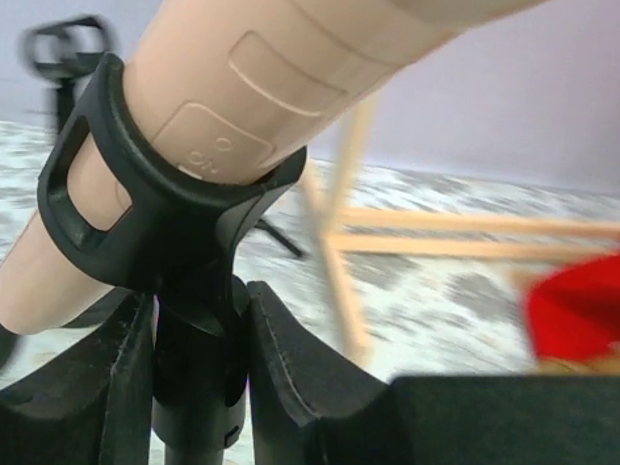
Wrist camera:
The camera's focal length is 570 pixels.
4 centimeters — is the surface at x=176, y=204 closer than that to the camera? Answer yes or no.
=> no
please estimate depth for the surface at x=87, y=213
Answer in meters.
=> 0.11 meters
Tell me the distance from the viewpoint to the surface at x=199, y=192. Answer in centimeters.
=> 10 centimeters
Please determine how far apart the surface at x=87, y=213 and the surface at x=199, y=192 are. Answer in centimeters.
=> 3 centimeters
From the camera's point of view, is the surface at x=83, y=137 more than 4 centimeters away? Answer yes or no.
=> yes
